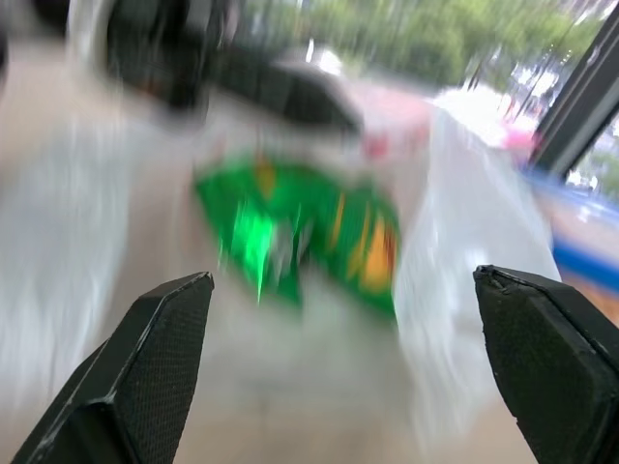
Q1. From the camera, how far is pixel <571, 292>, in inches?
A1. 2.9 in

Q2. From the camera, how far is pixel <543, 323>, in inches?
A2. 2.8 in

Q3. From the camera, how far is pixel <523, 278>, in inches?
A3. 3.2 in

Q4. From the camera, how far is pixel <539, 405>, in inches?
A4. 2.9 in

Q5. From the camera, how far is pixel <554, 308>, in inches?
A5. 2.8 in

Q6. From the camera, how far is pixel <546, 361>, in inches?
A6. 2.7 in

